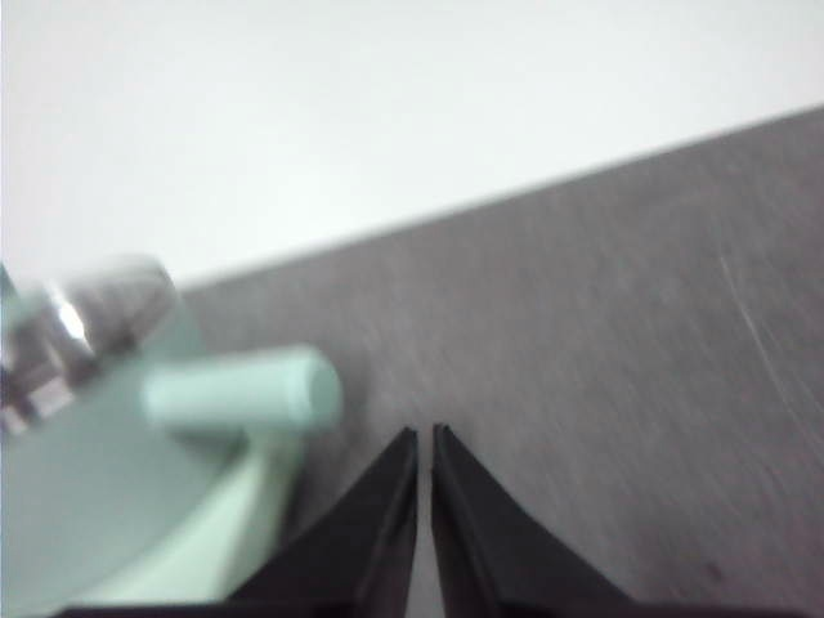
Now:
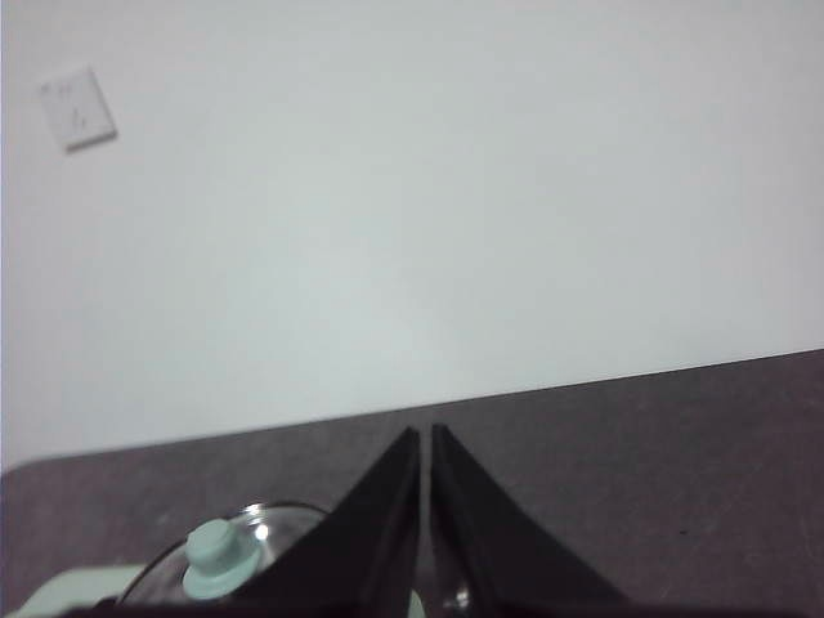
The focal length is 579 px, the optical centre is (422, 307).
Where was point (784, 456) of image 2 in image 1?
[699, 216]
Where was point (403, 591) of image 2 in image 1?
on the gripper
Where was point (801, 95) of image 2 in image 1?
out of view
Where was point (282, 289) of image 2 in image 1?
[138, 123]
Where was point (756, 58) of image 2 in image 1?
out of view
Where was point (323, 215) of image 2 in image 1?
[171, 21]
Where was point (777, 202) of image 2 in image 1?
out of view
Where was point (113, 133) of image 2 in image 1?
out of view
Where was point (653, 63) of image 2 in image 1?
out of view
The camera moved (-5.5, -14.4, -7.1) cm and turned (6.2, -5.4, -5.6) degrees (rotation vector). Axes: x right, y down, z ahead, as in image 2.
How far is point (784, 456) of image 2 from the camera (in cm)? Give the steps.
In image 1: (699, 216)
Lens distortion: small
With the camera's turn undone = (699, 216) rotated by (-6.2, 5.4, 5.6) degrees = (771, 308)
Shift in y = 308 - 456 = -148 px
Pixels from centre = 308 - 307 = 1 px
Depth = (focal length * move down - pixels from centre * move ahead) / shift = (579 * (-14.4) - 1 * (-7.1)) / (-148) = (-8337.6 - (-7.1)) / (-148) = -8330.5 / (-148) = 56.3 cm
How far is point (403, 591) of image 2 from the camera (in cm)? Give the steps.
In image 1: it moves with the camera, so can't triangulate
Depth: about 9.9 cm
